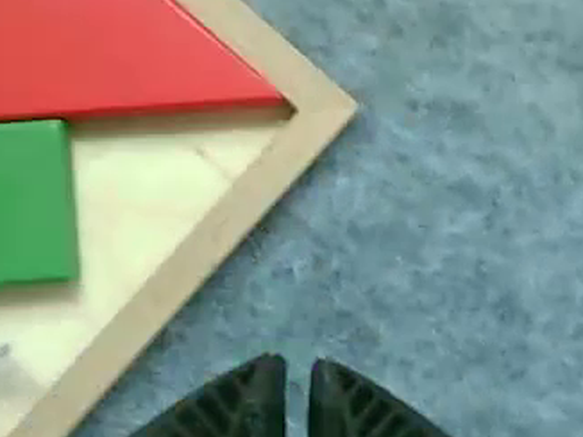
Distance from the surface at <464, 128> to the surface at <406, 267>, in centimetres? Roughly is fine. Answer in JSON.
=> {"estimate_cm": 3}
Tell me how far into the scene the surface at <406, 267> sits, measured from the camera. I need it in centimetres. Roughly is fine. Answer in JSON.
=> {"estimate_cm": 18}
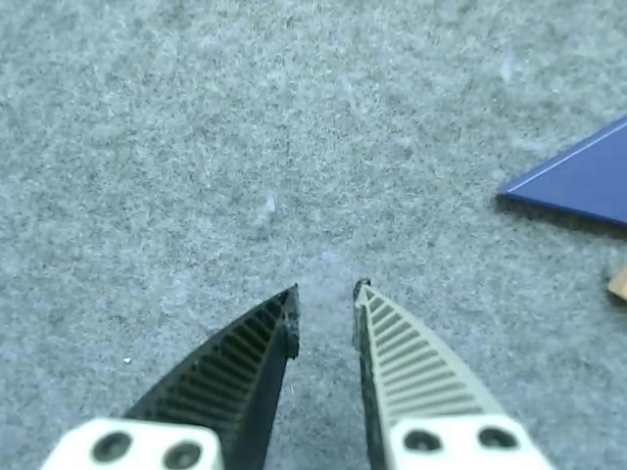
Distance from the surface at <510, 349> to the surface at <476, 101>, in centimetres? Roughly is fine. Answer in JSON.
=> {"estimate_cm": 8}
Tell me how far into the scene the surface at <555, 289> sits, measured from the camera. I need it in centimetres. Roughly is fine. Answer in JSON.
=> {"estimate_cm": 15}
